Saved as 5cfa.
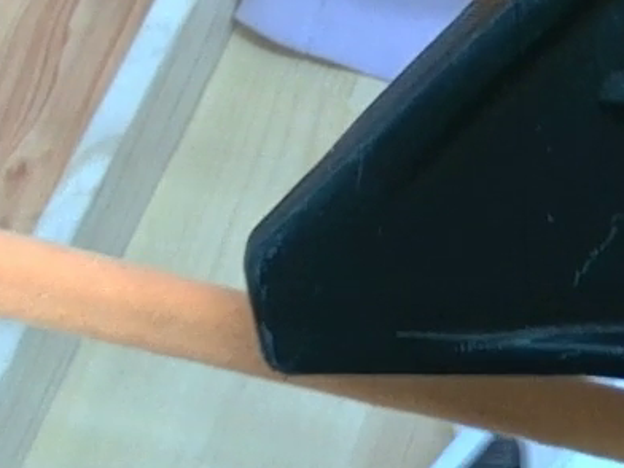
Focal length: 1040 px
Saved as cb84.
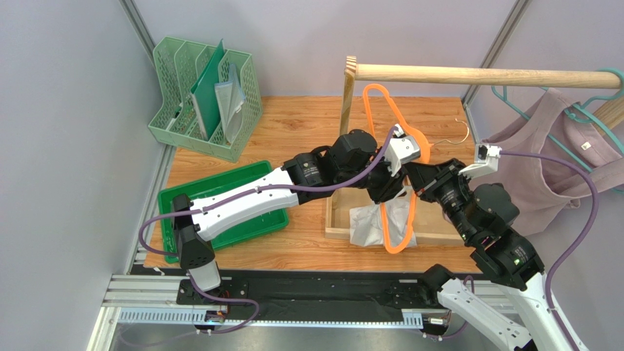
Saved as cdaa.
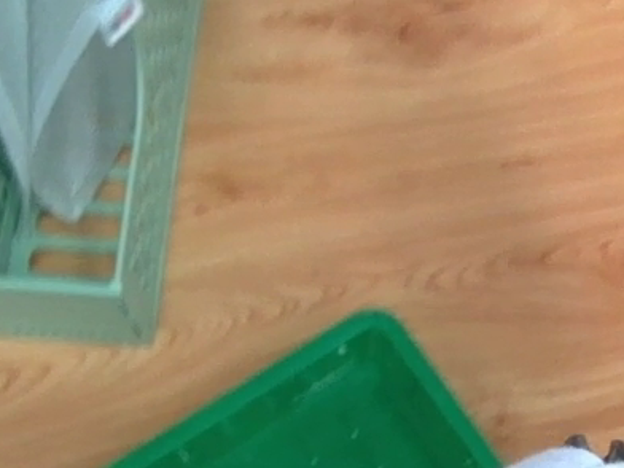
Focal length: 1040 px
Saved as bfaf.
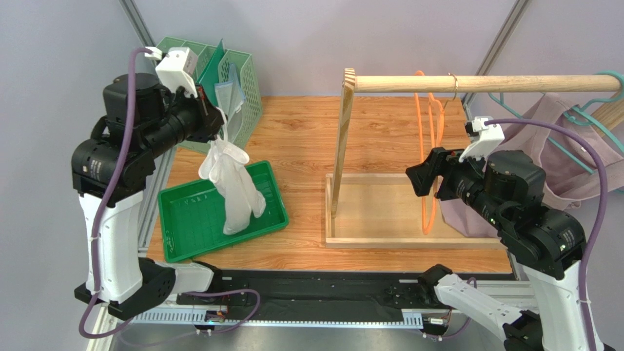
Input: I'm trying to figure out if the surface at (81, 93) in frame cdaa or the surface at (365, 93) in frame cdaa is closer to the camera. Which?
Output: The nearer one is the surface at (81, 93) in frame cdaa.
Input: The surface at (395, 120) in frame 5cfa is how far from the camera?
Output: Roughly 7.9 centimeters.
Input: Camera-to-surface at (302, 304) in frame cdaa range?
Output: Roughly 64.5 centimeters.
